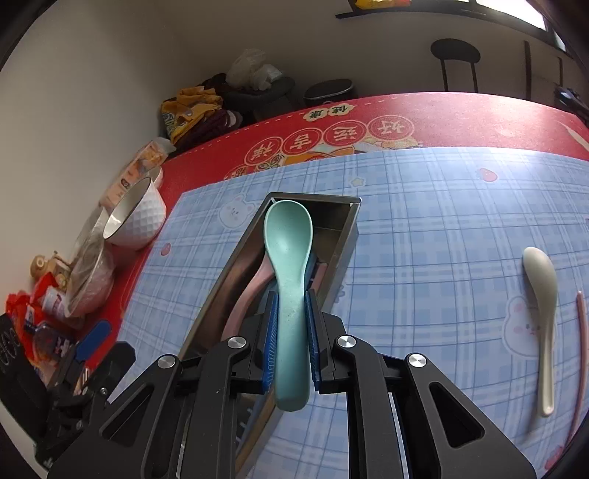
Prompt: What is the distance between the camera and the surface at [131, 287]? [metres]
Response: 0.315 metres

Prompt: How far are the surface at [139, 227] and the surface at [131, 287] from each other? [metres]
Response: 0.103 metres

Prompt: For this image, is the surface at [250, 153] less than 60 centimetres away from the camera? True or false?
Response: true

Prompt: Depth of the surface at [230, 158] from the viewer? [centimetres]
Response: 40.9 centimetres

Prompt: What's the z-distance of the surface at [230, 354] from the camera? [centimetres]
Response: 7.1 centimetres

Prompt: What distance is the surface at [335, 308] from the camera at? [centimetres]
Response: 17.5 centimetres

